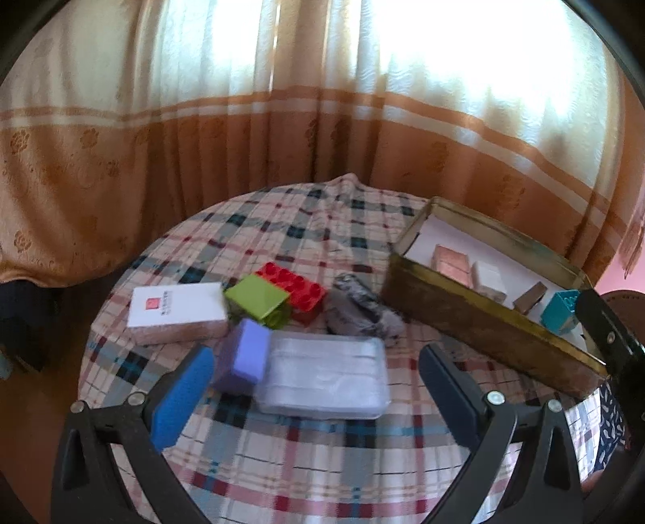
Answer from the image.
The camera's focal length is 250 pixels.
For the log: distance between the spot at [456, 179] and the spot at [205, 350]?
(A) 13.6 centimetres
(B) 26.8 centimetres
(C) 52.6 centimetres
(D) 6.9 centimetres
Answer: C
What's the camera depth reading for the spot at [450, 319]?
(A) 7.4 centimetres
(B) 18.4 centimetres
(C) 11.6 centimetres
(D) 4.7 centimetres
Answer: B
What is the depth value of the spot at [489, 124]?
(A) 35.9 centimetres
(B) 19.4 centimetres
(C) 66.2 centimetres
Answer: A
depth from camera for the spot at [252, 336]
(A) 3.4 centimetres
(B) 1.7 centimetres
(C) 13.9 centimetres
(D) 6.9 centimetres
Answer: C
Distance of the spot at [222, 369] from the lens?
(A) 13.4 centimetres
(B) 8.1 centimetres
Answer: A
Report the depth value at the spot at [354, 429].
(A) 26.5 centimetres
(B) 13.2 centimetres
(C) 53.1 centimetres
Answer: B
